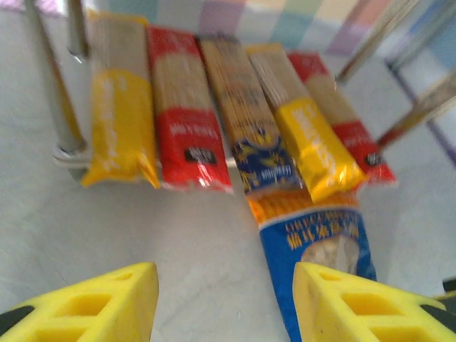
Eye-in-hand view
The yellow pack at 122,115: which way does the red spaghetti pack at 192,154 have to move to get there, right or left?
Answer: left
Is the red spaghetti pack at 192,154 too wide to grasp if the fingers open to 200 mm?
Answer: no
